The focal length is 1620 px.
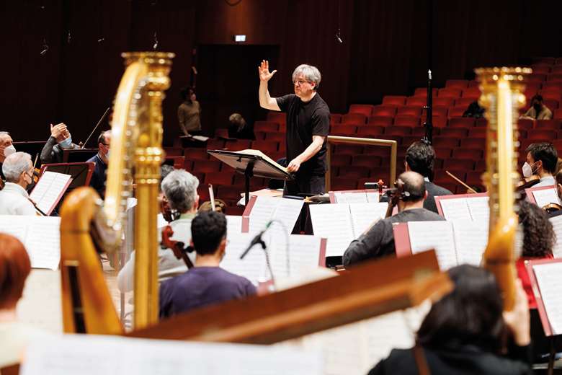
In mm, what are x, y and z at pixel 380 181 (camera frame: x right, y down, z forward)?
(662, -41, 10727)

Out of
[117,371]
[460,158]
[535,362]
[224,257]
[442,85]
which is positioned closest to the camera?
[117,371]

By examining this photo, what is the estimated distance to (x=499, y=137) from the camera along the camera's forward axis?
3.62 meters

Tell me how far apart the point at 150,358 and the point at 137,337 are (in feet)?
1.27

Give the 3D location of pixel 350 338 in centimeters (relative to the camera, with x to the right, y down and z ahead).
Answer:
(15, 32, 344)

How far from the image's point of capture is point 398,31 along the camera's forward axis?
27766 millimetres

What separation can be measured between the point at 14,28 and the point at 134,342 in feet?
72.0

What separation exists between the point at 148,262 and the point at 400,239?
3541mm

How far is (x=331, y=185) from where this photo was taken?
20.3 meters

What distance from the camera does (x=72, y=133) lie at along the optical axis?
83.8ft

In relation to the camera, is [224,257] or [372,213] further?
[372,213]

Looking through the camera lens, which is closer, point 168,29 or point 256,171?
point 256,171

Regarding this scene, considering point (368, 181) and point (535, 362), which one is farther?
point (368, 181)

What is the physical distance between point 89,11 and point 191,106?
223 cm

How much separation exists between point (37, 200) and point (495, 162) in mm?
7259

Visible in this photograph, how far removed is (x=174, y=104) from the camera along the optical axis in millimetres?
26797

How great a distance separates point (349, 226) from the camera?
29.8 ft

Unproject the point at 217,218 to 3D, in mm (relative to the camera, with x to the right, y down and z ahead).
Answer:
(-224, 111, 5746)

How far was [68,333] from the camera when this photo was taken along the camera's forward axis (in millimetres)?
3547

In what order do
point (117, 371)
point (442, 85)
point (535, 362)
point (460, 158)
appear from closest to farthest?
point (117, 371), point (535, 362), point (460, 158), point (442, 85)

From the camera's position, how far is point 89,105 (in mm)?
25719

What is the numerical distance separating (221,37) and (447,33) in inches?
190

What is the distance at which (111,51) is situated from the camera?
25719mm
